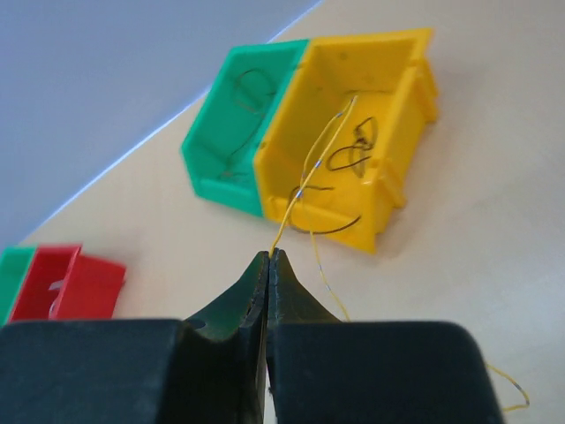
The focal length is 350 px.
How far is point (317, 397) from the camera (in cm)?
3.0
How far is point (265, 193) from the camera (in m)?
0.331
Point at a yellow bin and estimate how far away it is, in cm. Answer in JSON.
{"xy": [359, 64], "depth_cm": 33.3}
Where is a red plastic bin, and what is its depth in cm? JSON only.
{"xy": [69, 284], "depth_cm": 42.3}
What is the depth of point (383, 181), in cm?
25.6
